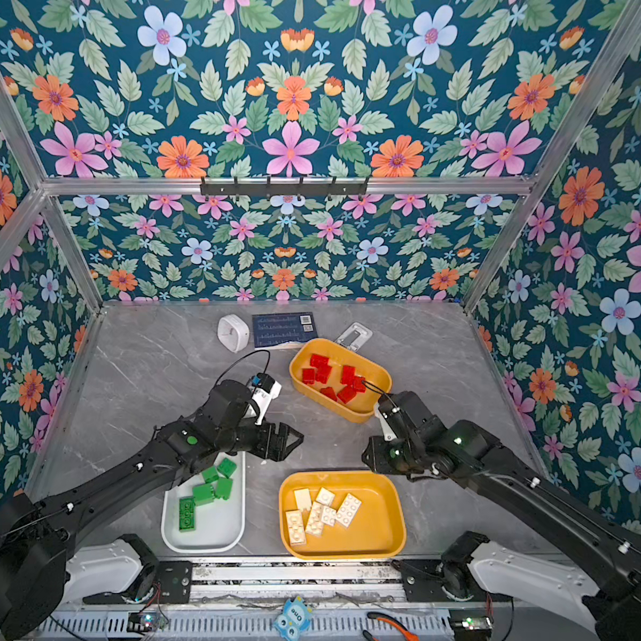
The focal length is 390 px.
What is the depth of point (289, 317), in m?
1.174
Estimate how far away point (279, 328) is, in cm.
114.7
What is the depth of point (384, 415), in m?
0.632
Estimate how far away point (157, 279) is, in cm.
118.6
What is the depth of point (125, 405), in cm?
100.3
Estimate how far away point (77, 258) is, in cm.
109.4
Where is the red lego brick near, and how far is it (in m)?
(345, 393), 1.009 m
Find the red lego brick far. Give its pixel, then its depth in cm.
(320, 363), 105.2 cm
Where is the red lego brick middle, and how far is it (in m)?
(348, 372), 1.035 m
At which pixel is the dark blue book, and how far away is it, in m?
(270, 331), 1.139 m
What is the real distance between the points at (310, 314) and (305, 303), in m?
0.071
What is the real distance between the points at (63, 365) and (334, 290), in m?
0.824
